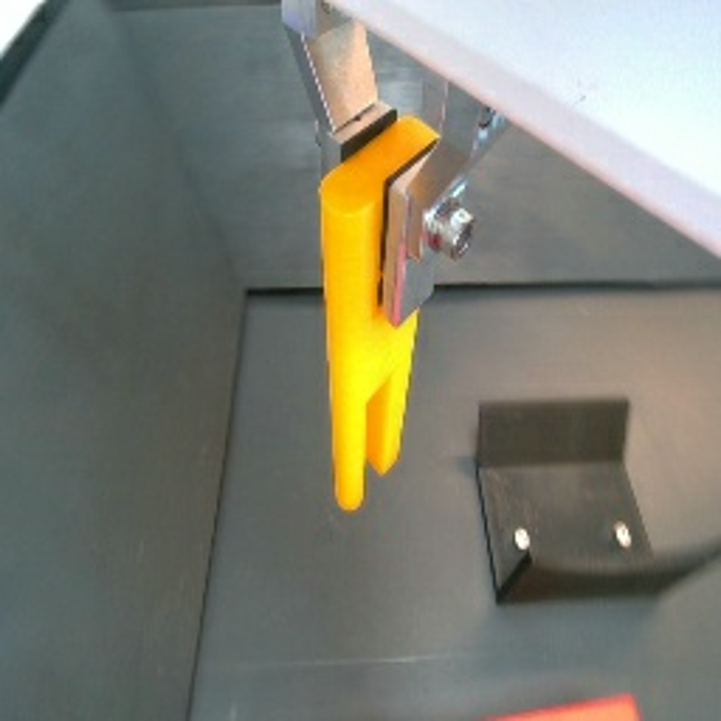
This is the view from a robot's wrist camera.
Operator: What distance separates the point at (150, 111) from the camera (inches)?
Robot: 15.7in
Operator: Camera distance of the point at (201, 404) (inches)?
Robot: 13.9in
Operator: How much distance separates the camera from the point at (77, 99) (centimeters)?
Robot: 34.2cm
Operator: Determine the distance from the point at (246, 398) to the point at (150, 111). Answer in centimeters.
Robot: 21.7cm
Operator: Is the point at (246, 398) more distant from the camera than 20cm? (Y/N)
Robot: Y
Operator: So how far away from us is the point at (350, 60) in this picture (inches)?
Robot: 4.9in
